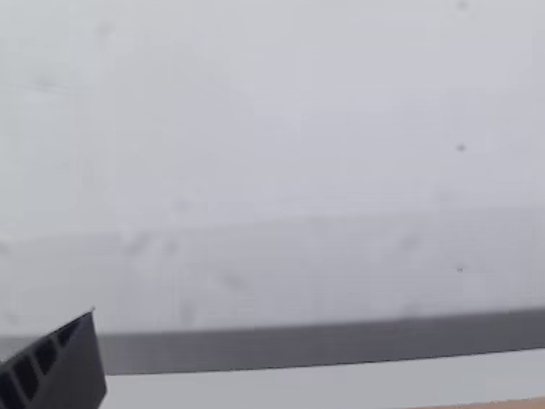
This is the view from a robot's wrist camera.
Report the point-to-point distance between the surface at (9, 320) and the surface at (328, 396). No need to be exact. 553mm
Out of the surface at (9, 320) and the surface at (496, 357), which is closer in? the surface at (496, 357)
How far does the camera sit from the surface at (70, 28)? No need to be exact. 705mm
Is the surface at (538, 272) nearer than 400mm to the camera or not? no
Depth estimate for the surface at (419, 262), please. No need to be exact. 844mm
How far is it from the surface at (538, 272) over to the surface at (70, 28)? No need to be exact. 559mm
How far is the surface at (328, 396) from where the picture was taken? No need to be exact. 528mm
